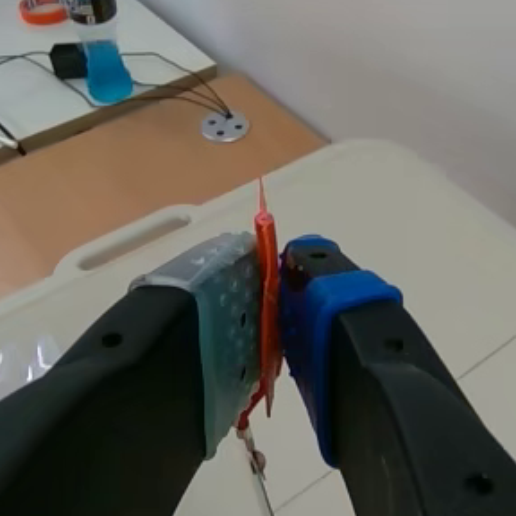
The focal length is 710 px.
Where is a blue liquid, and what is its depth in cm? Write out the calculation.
Location: (110, 83)
Endpoints: (106, 41), (110, 103)
Apparent size = sqrt((110 - 106)**2 + (103 - 41)**2) = 62 px
True size ~ 9.5 cm
Distance = focal length * true size / apparent size = 710 * 9.5 / 62 = 108.8 cm
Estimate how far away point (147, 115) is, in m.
1.094
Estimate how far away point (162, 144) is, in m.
1.045
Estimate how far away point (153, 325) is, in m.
0.094
